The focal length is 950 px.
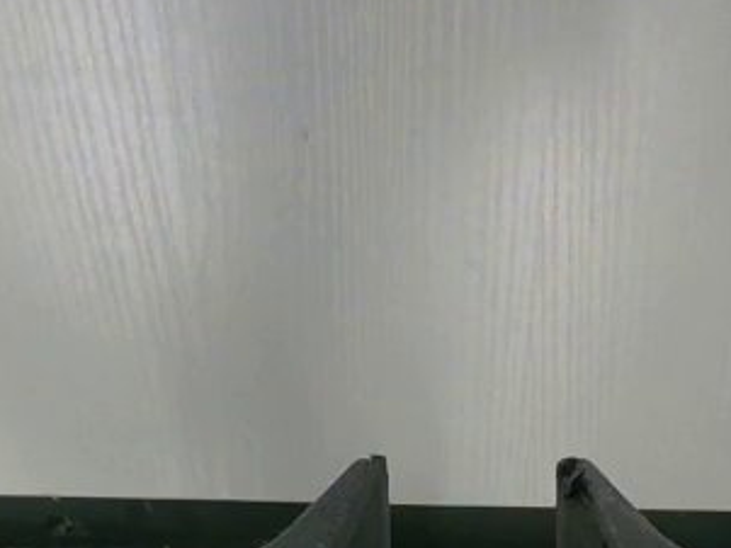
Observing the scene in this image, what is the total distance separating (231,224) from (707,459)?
0.18 meters

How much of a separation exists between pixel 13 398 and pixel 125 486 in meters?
0.05

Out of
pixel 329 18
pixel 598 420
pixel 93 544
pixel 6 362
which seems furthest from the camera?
pixel 93 544

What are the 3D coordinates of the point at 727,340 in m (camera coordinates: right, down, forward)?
(0.119, 0.022, 0.300)

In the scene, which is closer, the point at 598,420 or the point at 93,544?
the point at 598,420

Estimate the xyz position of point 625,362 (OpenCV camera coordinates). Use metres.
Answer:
(0.087, 0.029, 0.309)

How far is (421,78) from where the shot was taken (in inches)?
11.02

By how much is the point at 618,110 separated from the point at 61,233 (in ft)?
0.58

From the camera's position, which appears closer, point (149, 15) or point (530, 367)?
point (149, 15)

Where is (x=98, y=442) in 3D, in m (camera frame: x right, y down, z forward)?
(-0.095, 0.061, 0.351)

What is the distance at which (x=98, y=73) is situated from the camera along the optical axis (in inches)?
11.57

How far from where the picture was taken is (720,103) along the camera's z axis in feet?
0.89

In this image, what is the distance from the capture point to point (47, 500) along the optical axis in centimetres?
38.0

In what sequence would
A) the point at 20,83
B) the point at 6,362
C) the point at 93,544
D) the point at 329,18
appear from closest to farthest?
1. the point at 329,18
2. the point at 20,83
3. the point at 6,362
4. the point at 93,544

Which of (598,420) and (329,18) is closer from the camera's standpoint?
(329,18)

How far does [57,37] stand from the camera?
0.955 feet

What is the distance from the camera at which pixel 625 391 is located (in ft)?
1.03

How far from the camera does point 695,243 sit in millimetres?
288

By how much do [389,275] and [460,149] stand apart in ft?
0.16

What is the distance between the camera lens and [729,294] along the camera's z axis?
11.54 inches

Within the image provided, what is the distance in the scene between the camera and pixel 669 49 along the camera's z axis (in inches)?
10.48

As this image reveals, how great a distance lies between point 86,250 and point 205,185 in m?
0.05

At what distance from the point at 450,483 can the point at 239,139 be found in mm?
141
